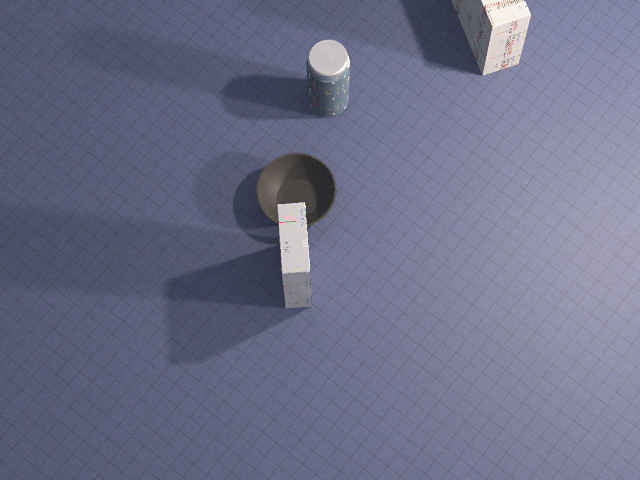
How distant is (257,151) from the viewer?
236.8cm

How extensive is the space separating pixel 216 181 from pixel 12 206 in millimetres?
307

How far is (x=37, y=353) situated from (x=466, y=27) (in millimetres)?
813

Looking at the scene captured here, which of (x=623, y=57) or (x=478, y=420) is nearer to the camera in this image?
(x=478, y=420)

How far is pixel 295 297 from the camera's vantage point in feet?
7.35

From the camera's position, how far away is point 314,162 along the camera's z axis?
91.58 inches

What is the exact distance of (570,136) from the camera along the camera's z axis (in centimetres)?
237.0

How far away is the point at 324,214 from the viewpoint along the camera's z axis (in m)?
2.29

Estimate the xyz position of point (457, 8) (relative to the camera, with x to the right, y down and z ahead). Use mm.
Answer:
(213, -358, 2421)

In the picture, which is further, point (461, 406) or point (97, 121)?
point (97, 121)

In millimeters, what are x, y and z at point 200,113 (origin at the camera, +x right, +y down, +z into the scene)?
(-182, -193, 2389)

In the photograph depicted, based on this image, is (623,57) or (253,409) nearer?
(253,409)

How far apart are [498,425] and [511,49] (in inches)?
22.14

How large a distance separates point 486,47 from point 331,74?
24.8cm

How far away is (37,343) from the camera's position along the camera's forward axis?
2277mm

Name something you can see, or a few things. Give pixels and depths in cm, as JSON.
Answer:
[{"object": "jar", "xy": [328, 78], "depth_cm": 225.2}]

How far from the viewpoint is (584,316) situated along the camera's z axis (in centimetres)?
228.0

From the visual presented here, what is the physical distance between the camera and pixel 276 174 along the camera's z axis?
233.6 cm
